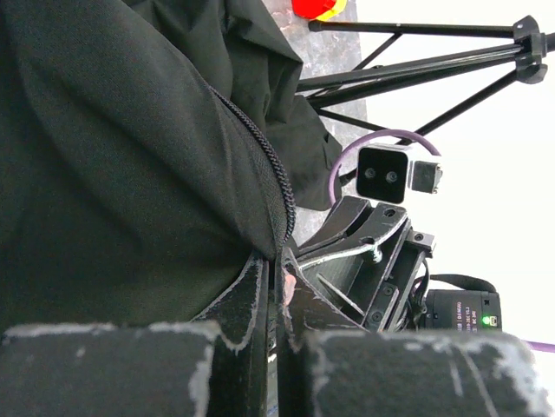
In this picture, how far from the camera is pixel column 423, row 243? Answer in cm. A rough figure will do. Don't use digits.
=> twenty-five centimetres
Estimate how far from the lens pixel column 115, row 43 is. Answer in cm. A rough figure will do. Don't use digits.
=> fifteen centimetres
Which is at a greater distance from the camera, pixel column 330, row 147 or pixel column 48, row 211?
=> pixel column 330, row 147
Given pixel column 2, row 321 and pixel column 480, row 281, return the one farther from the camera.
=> pixel column 480, row 281
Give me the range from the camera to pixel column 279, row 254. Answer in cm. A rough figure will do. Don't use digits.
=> thirteen centimetres
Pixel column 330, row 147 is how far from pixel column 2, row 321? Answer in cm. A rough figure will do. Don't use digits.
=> forty-eight centimetres
